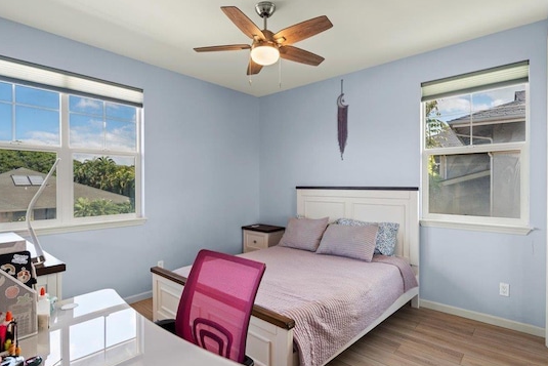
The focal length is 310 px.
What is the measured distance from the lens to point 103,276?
3.14m

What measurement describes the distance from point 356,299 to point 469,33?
2.59m

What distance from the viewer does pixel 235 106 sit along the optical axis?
456 cm

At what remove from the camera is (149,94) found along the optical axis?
3550mm

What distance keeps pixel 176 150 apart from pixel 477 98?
3332 millimetres

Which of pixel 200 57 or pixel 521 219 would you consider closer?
pixel 521 219

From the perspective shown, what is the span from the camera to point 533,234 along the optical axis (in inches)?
107

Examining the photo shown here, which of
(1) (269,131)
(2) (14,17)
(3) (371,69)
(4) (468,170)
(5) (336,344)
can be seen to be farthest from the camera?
(1) (269,131)

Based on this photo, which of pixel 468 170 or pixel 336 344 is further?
pixel 468 170

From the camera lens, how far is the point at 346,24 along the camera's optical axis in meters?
2.66

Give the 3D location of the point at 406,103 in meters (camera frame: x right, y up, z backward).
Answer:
(1.45, 0.88, -3.44)

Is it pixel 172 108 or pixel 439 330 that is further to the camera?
pixel 172 108

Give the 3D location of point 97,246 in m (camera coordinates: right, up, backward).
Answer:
(-1.80, -0.65, -3.12)

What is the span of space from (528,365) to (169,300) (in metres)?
2.72

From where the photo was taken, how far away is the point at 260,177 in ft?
16.2

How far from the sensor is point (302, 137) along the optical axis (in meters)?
4.37

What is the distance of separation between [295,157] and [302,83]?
3.33 ft

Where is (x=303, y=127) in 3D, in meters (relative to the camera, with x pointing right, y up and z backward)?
(0.41, 0.78, -4.36)

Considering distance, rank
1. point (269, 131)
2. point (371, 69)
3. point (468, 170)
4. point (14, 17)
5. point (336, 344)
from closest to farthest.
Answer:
point (336, 344)
point (14, 17)
point (468, 170)
point (371, 69)
point (269, 131)

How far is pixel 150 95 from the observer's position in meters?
3.56

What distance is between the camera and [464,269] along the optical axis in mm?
3062

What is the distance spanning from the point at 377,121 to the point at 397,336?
7.43 feet

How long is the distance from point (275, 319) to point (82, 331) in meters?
0.96
